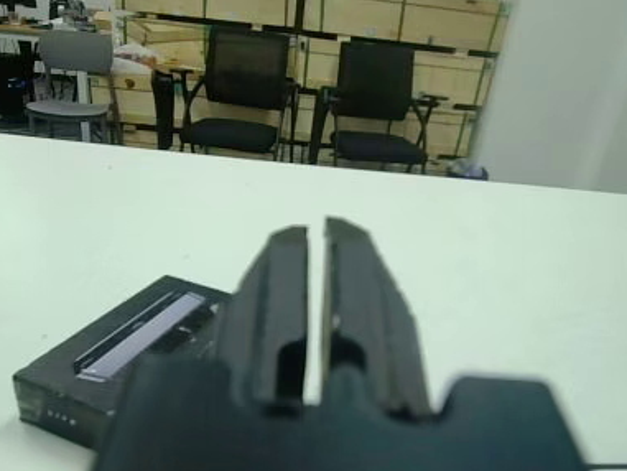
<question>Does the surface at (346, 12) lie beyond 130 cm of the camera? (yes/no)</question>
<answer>Yes</answer>
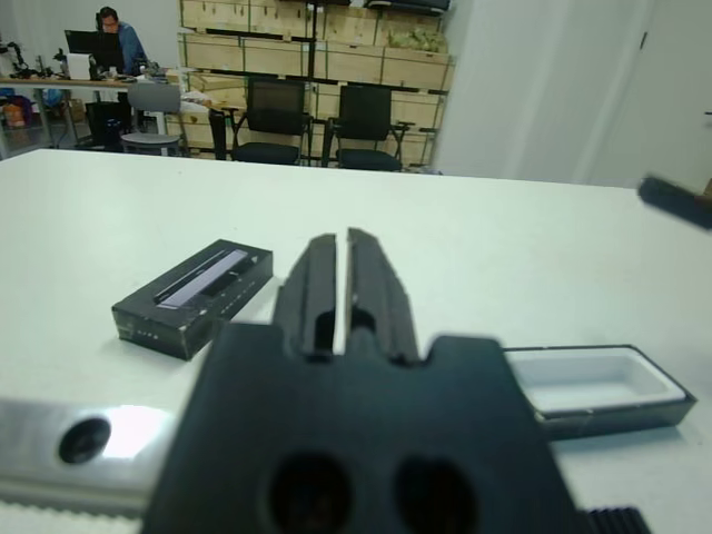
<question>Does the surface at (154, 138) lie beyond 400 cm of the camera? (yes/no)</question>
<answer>No</answer>
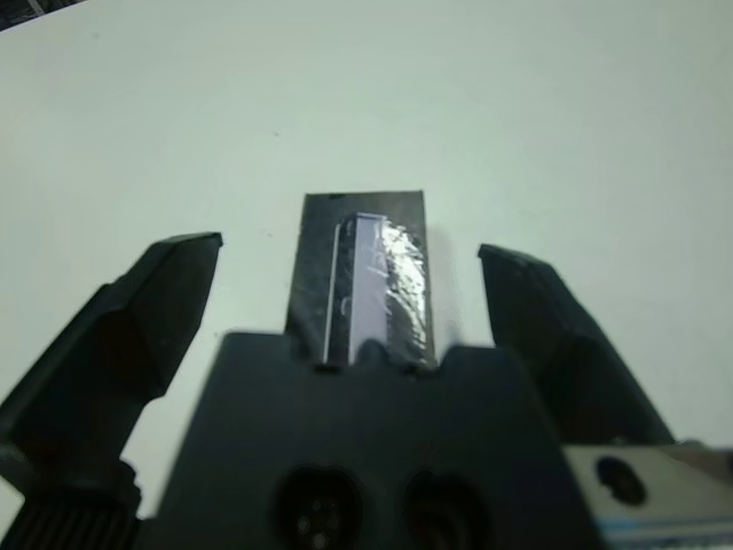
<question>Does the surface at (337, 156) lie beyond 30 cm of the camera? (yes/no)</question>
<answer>No</answer>
